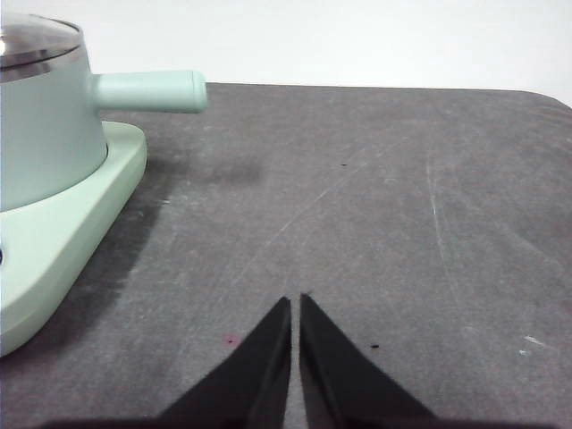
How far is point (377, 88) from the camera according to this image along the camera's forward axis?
70.0 centimetres

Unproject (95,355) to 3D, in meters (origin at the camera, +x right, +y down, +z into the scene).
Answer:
(-0.117, 0.084, 0.239)

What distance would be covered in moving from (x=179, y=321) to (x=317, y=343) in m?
0.193

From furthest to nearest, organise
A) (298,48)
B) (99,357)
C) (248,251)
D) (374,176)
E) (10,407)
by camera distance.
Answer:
(298,48), (374,176), (248,251), (99,357), (10,407)

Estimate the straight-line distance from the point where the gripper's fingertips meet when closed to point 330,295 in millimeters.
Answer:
168

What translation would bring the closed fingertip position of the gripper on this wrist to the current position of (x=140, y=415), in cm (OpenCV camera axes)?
(-8.0, 7.6, 8.8)

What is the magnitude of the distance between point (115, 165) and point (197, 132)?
20.7 centimetres

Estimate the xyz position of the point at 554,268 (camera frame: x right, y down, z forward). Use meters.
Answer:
(0.207, 0.044, 0.321)

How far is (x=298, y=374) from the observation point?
0.233m

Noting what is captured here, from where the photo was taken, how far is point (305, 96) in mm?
651

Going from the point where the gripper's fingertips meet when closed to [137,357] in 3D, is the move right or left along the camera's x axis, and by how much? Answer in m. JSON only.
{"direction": "left", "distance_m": 0.093}

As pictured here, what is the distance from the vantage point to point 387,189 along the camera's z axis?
0.413 meters

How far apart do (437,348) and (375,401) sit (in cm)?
20.5

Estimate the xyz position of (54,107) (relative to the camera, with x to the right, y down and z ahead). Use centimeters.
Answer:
(-15.3, -6.8, 26.0)

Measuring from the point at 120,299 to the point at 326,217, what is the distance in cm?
18.3

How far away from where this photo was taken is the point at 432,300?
0.287 m

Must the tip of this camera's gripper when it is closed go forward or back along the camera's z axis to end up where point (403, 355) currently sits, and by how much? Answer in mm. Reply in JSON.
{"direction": "forward", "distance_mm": 125}

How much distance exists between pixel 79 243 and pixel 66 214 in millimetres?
24

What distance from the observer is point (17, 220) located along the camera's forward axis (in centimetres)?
25.5

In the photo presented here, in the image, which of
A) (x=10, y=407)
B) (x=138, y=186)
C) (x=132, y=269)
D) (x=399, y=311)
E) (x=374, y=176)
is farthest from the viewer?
(x=374, y=176)

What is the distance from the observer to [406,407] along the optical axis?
0.225ft

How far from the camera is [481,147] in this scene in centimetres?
51.1

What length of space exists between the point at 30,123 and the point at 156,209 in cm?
13.3

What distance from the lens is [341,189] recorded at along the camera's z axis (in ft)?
1.343

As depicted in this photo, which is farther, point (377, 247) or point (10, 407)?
point (377, 247)

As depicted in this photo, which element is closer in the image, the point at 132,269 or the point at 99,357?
the point at 99,357

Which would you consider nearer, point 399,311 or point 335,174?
point 399,311
